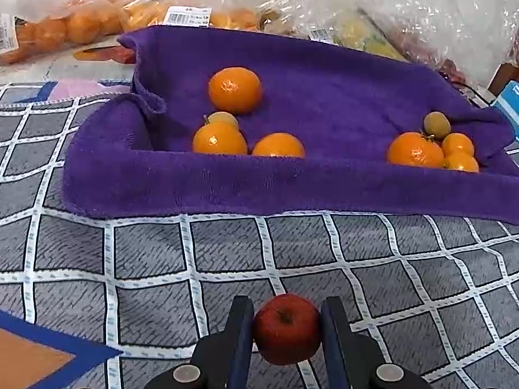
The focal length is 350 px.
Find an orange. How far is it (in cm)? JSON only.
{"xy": [236, 90], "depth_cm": 24.7}
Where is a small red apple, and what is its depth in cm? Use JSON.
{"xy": [287, 324], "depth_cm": 10.9}
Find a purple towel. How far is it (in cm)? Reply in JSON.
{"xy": [344, 101], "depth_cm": 32.6}
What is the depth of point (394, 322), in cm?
17.5
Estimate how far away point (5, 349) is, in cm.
10.7
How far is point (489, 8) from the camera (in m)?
0.433
